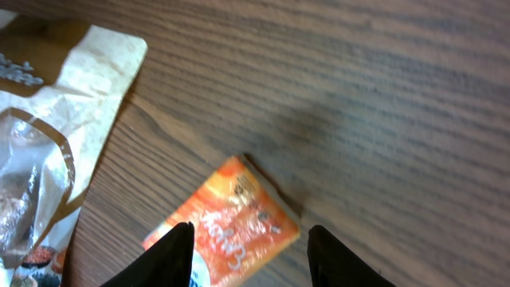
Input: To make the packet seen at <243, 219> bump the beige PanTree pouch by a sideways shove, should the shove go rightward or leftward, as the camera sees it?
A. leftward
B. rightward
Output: A.
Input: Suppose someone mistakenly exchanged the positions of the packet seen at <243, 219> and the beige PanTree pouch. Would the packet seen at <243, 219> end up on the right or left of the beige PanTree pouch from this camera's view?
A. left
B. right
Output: A.
